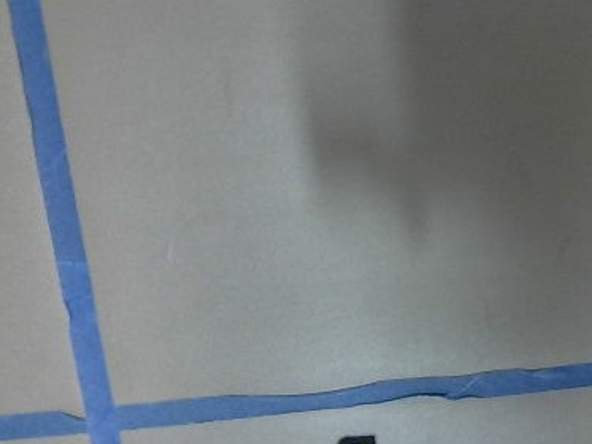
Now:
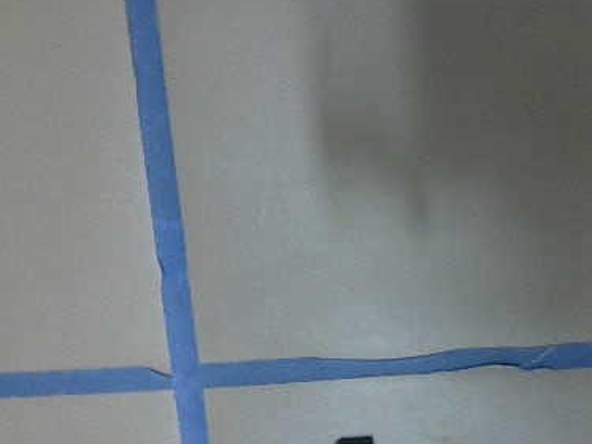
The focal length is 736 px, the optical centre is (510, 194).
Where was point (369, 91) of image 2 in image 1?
[274, 121]
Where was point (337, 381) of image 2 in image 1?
[258, 418]
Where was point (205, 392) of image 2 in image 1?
[122, 434]
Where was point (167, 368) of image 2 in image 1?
[80, 411]
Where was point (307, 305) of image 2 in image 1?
[222, 342]
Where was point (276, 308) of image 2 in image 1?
[191, 346]
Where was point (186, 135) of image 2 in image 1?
[86, 174]
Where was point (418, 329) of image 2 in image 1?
[339, 362]
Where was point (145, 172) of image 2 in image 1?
[46, 212]
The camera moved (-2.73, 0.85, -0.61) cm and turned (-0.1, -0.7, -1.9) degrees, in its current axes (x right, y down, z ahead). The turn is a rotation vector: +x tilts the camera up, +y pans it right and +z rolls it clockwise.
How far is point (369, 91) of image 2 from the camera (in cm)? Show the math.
Match in image 1: (274, 121)
Lens distortion: small
Corrected for the turn = (274, 121) rotated by (0.1, 0.7, 1.9) degrees = (286, 112)
Shift in x = 286 - 369 = -83 px
Pixels from centre = 286 - 510 = -224 px
Depth = (focal length * move right - pixels from centre * move ahead) / shift = (736 * (-2.73) - (-224) * (-0.61)) / (-83) = (-2009.28 - 136.64) / (-83) = -2145.92 / (-83) = 25.9 cm
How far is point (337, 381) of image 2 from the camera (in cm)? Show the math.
Match in image 1: (258, 418)
Lens distortion: small
Corrected for the turn = (258, 418) rotated by (0.1, 0.7, 1.9) degrees = (261, 407)
Shift in x = 261 - 337 = -76 px
Pixels from centre = 261 - 510 = -249 px
Depth = (focal length * move right - pixels from centre * move ahead) / shift = (736 * (-2.73) - (-249) * (-0.61)) / (-76) = (-2009.28 - 151.89) / (-76) = -2161.17 / (-76) = 28.4 cm
